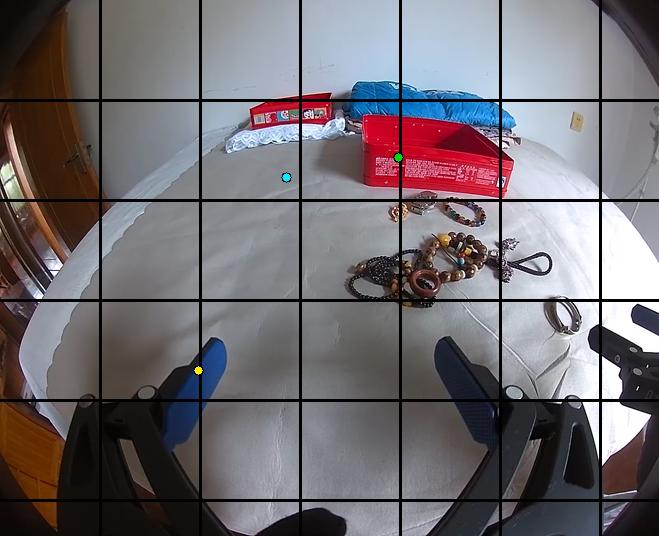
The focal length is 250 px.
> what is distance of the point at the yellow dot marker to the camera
78 mm
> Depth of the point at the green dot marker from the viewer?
326 mm
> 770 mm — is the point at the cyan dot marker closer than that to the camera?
yes
